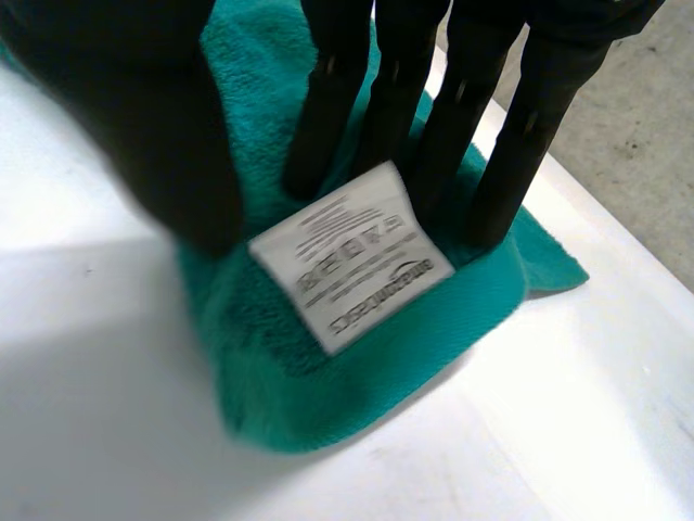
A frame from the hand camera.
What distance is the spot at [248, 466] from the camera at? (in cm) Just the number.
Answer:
10.2
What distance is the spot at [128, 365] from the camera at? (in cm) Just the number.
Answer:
10.3
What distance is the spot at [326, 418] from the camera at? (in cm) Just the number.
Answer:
11.6
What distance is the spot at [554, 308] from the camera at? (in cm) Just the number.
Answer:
24.9
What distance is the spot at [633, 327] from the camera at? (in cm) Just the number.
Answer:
30.6
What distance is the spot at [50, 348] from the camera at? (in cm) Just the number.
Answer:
9.7
